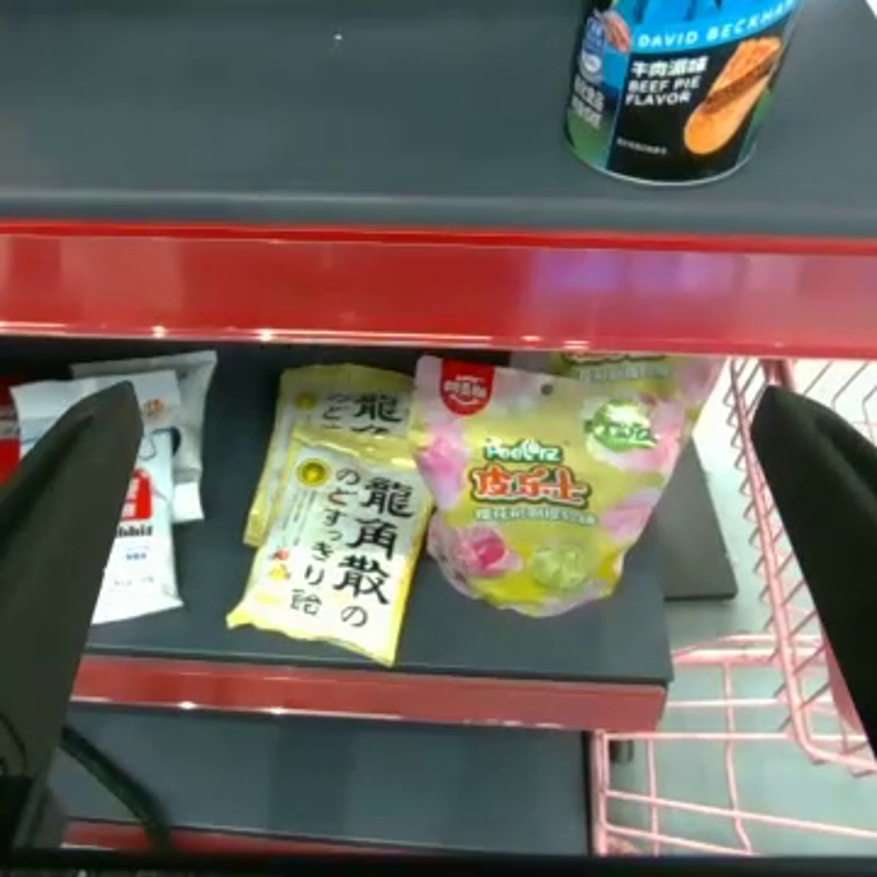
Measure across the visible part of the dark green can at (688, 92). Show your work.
Real size ~ 6.0 cm
Edges: (571, 92), (768, 92)
Apparent size = 768 - 571 = 197 px
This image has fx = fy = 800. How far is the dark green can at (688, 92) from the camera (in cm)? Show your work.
Distance = focal length * real size / apparent size = 800 * 6.0 / 197 = 24.4 cm
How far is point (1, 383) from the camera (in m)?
0.76
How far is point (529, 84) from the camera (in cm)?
30.6
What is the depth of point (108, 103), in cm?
30.6
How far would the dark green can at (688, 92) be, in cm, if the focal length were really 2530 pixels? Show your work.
Distance = focal length * real size / apparent size = 2530 * 6.0 / 197 = 77.1 cm
